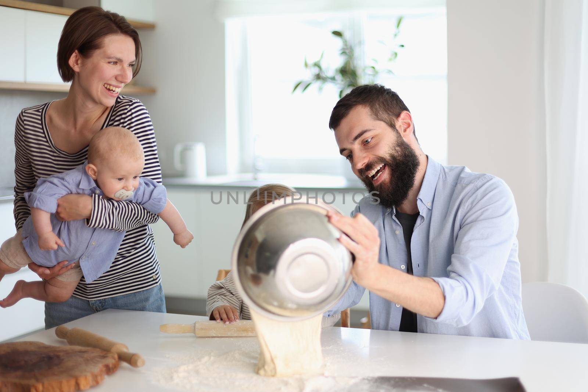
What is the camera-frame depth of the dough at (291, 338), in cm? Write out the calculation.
Opposite edges: (251, 318), (322, 318)
Actual size across the line of sight ≈ 13.6 cm
Size in the image = 322 - 251 = 71 px
Focal length ≈ 550 px
Depth = focal length × actual size / size in the image = 550 × 13.6 / 71 = 105.4 cm
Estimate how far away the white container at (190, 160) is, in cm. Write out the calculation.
Opposite edges: (190, 142), (190, 178)
Actual size across the line of sight ≈ 24.6 cm
Size in the image = 178 - 142 = 36 px
Depth = focal length × actual size / size in the image = 550 × 24.6 / 36 = 375.8 cm
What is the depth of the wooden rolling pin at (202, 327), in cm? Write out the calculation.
Opposite edges: (159, 329), (254, 328)
Actual size across the line of sight ≈ 22.1 cm
Size in the image = √((254 - 159)² + (329 - 328)²) = 95 px
Depth = focal length × actual size / size in the image = 550 × 22.1 / 95 = 127.9 cm
